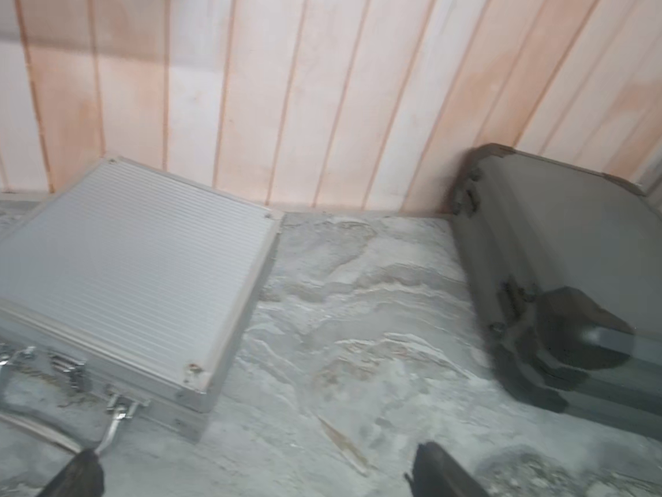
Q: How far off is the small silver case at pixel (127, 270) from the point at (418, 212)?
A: 45.7 cm
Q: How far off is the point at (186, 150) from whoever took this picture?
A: 45.1 cm
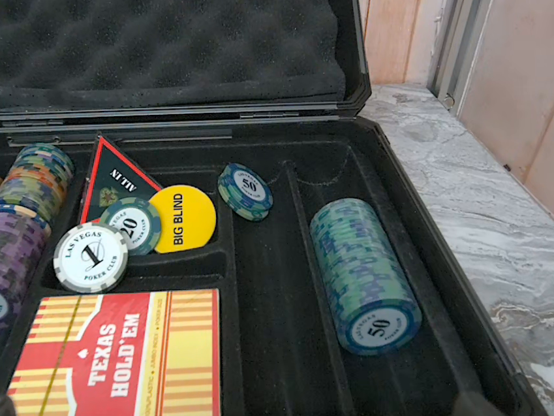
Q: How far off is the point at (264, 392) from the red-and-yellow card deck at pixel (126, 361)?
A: 6.5 cm
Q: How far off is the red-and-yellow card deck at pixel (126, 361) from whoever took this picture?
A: 20.2 cm
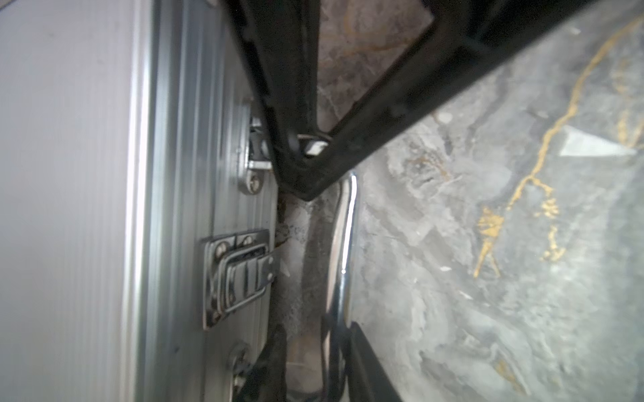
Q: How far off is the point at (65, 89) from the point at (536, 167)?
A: 15.2 cm
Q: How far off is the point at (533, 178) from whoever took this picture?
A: 8.4 cm
